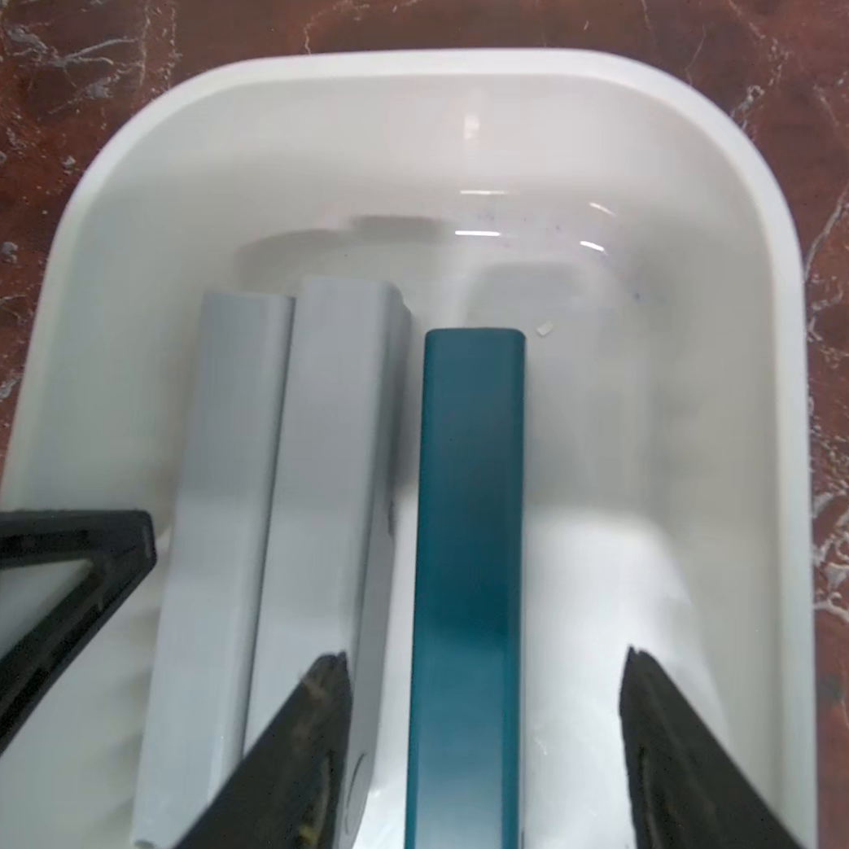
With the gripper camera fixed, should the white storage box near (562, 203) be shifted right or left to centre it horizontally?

left

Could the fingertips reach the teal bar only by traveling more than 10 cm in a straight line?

no

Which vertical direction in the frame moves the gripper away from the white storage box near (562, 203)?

down

